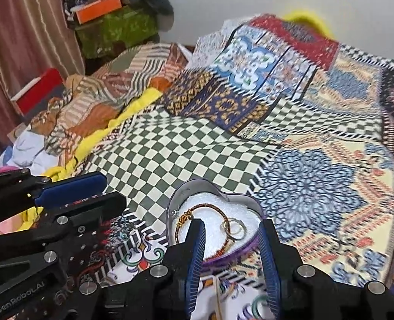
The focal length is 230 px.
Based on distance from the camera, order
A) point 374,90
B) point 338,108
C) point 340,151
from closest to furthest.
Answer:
point 340,151 → point 338,108 → point 374,90

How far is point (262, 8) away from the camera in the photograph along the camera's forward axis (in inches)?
44.21

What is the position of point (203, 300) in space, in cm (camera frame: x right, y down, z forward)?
(0.2, 12.4, 18.3)

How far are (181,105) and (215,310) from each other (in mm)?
349

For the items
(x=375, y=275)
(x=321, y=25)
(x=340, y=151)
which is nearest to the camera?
(x=375, y=275)

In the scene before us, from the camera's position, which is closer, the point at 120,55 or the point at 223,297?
the point at 223,297

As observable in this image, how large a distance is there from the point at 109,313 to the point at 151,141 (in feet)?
0.949

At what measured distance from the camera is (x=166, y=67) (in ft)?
2.989

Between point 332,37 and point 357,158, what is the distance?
1.149 metres

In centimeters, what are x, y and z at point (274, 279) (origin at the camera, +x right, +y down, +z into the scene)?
(2.6, 4.2, 7.1)

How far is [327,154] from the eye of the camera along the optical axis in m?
0.278

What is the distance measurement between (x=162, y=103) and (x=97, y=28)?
1207 mm

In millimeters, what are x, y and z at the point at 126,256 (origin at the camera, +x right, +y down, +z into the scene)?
(-81, 107, 239)

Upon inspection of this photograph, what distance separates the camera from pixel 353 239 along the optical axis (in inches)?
6.99

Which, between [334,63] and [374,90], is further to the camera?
[334,63]

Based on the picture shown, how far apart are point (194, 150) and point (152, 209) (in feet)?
0.334

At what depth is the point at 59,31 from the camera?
1.306 metres

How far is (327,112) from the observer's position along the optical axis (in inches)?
15.66

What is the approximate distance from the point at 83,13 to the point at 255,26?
1.171 metres

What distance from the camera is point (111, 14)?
3.892 ft

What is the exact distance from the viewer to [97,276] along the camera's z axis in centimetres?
21.8

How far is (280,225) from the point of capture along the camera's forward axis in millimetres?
232

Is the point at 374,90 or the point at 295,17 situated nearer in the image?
the point at 374,90
